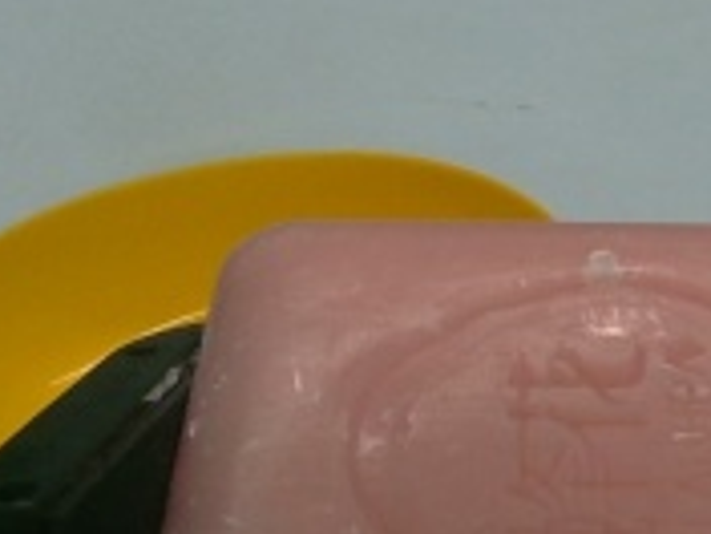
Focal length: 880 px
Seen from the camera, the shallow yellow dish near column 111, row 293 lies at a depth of 19.2 centimeters.
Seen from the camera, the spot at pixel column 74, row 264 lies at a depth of 18.8 centimeters.
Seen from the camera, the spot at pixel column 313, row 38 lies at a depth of 30.0 centimeters.
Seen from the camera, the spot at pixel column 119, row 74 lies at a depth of 29.6 centimeters.
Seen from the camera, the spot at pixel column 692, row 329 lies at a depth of 7.2 centimeters.
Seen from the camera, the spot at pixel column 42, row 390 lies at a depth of 18.7 centimeters.
